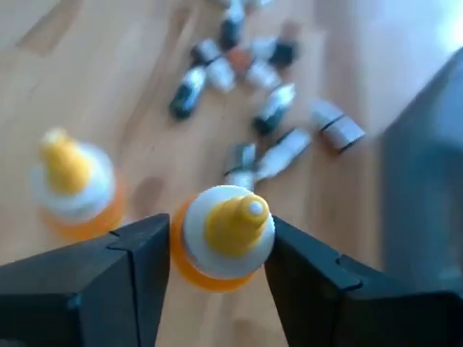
### Please find the distance between the white shoulder near 205,249 and the gripper's fingertips. Use millimeters.
22 mm

